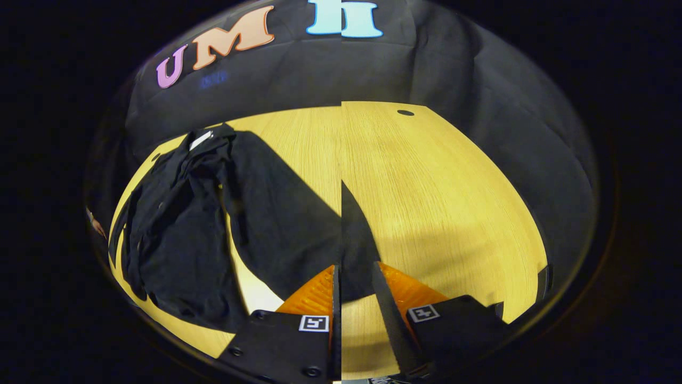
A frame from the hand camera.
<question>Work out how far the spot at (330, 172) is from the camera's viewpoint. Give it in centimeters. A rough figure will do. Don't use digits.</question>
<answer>Twenty-six centimetres</answer>
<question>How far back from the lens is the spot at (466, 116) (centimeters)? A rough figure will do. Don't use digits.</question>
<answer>Fifty-five centimetres</answer>
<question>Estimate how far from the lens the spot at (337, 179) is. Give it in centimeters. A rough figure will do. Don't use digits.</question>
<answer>Twenty-five centimetres</answer>
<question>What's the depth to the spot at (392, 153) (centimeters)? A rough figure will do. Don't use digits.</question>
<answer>Twenty-nine centimetres</answer>
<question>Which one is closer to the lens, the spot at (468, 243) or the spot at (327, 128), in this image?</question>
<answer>The spot at (468, 243)</answer>
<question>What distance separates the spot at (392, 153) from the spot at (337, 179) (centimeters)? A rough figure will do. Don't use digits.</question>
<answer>Twelve centimetres</answer>
